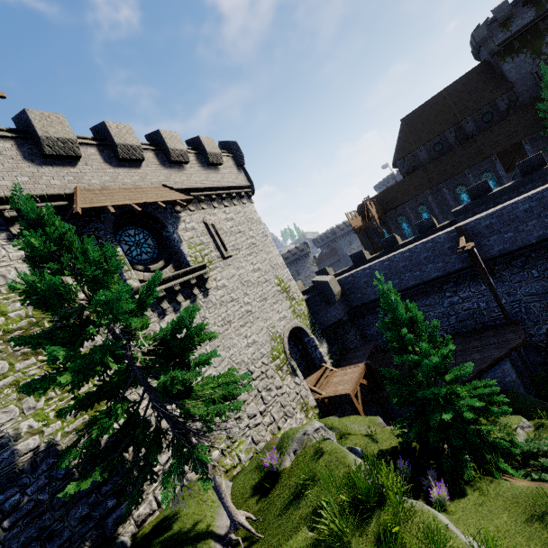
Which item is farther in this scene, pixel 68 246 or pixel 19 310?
pixel 19 310

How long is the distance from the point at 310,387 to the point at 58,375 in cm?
1393

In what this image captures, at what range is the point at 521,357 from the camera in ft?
54.5

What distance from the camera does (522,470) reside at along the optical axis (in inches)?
390

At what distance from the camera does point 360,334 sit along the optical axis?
24.1 metres

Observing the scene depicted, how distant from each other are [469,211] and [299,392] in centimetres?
1724

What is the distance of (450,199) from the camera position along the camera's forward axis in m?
38.6

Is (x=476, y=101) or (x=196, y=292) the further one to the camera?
(x=476, y=101)

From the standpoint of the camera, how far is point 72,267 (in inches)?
298

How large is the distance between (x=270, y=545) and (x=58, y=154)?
48.5 ft

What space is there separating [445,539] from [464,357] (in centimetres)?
1451

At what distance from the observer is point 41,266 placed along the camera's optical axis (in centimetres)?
726

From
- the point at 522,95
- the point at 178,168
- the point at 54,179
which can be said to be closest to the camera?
the point at 54,179

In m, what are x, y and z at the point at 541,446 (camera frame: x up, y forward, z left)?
(-6.02, 10.04, -9.31)

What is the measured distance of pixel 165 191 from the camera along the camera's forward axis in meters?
14.5

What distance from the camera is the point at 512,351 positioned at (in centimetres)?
1598

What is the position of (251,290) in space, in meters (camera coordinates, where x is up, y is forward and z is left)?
(-1.01, 17.42, 1.40)

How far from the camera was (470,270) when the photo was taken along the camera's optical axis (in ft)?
60.4

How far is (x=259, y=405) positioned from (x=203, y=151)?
49.8 feet

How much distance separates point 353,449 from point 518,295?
14946mm

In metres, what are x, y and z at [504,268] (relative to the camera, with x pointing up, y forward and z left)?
(0.36, 17.85, -14.24)

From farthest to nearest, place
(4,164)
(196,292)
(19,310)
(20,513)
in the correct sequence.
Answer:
1. (196,292)
2. (4,164)
3. (19,310)
4. (20,513)

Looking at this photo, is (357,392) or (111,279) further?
(357,392)
